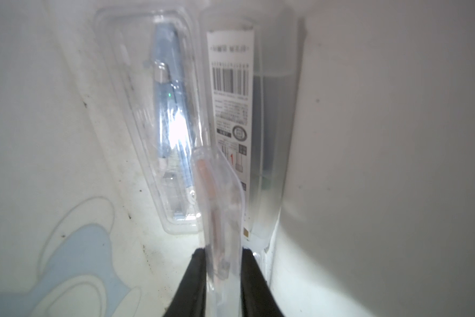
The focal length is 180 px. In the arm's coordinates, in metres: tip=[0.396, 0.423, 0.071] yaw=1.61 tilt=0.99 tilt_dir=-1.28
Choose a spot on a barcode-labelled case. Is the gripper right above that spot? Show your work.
Barcode-labelled case: at (231, 97)
Going straight down, the gripper lands at: (286, 216)
Error right in the image ≈ -0.030 m
Error up in the image ≈ 0.068 m
Image right, in the arm's axes = (cos(yaw), sin(yaw)) = (cos(1.61), sin(1.61)) = (-0.039, 0.999)
Image up, in the arm's axes = (-sin(yaw), cos(yaw)) = (-0.999, -0.039)
Move = error right × image right + error up × image up = -0.030 × (-0.039, 0.999) + 0.068 × (-0.999, -0.039) = (-0.067, -0.033) m
Goal = tip + move = (0.396, 0.423) + (-0.067, -0.033) = (0.329, 0.390) m
Distance to move = √((-0.067)² + (-0.033)²) = 0.075 m
Lined up (within 0.02 m)? 0.075 ≥ 0.02, so no
